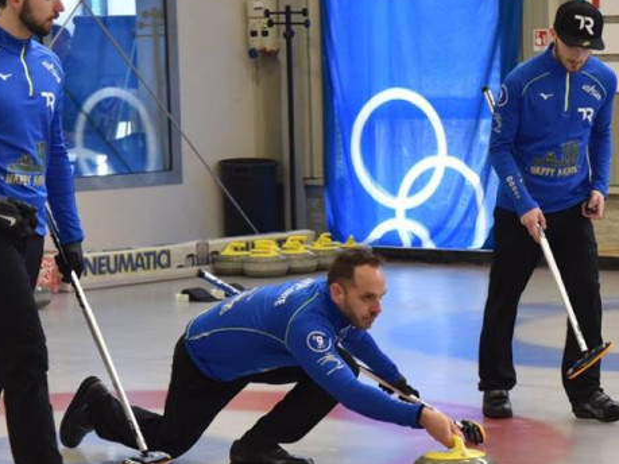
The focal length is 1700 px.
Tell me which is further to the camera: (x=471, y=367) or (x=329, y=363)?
(x=471, y=367)

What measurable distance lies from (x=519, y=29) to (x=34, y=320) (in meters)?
8.76

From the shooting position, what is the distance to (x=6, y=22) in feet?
17.4

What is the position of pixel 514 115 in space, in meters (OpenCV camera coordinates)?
(0.85, -0.49, 7.12)

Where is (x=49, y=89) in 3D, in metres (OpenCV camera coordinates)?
(-0.84, -0.46, 5.43)

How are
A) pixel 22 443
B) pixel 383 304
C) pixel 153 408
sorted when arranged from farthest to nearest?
pixel 383 304
pixel 153 408
pixel 22 443

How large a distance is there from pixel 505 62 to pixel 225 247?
105 inches

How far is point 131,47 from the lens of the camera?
47.3 feet

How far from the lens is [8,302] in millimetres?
5187

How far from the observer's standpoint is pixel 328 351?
5547 mm

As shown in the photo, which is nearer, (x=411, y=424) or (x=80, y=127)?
(x=411, y=424)

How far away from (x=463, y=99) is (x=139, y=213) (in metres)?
2.92

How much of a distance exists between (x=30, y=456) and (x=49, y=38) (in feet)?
29.3

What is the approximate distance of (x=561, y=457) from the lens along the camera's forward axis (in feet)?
20.7

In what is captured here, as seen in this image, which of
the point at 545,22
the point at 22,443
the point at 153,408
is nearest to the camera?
the point at 22,443

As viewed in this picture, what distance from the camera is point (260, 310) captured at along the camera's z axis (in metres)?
5.82

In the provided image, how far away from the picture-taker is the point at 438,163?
1390cm

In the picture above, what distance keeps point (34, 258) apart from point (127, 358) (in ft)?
11.8

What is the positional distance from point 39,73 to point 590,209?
8.85ft

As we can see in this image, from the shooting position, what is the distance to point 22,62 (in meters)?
5.35

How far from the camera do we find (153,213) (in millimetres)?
14527

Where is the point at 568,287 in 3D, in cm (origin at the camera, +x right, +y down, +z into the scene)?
(110, 24, 723)

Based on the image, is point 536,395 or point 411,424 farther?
point 536,395
